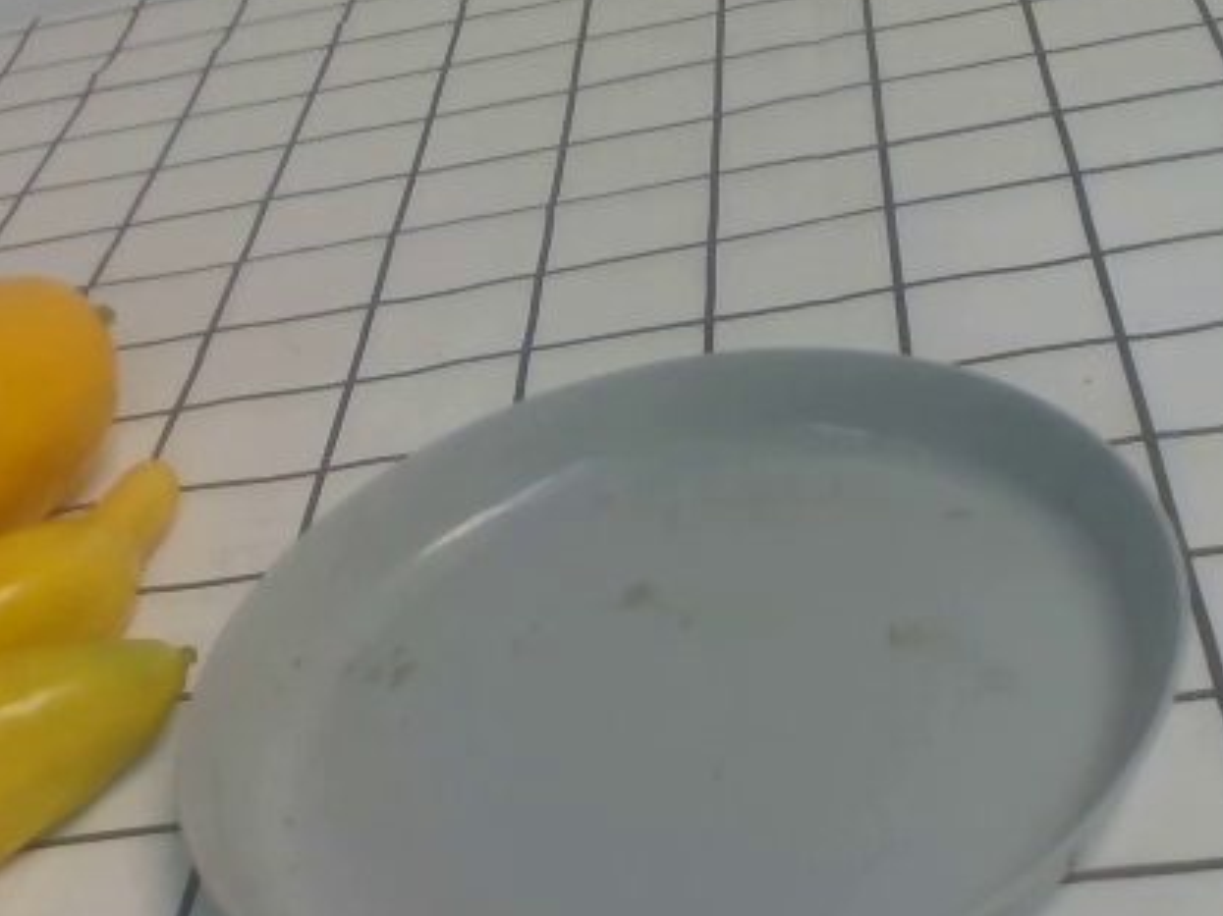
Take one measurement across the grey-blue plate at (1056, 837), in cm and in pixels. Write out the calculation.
Actual size ≈ 19.1 cm
Edge pixels: (182, 812), (1184, 611)
Apparent size = sqrt((1184 - 182)^2 + (812 - 611)^2) = 1022 px
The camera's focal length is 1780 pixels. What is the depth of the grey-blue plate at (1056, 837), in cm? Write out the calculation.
Distance = focal length * actual size / apparent size = 1780 * 19.1 / 1022 = 33.3 cm
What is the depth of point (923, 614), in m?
0.36
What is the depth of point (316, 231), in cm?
55.2
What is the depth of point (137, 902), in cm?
35.0
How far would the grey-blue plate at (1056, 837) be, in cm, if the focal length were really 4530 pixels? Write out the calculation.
Distance = focal length * actual size / apparent size = 4530 * 19.1 / 1022 = 84.7 cm
